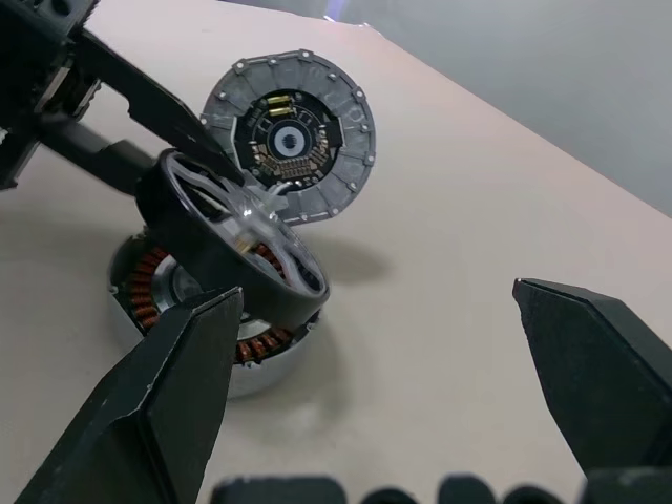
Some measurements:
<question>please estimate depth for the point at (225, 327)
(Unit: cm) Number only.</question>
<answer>8.8</answer>
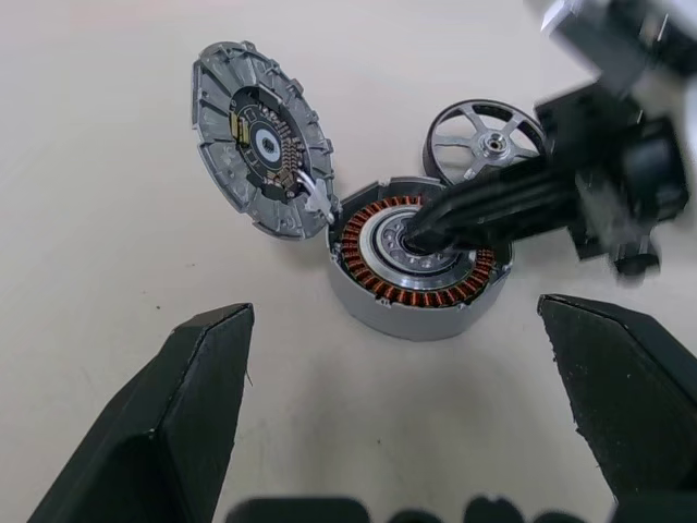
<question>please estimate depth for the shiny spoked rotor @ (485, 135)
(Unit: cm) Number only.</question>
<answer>26.2</answer>
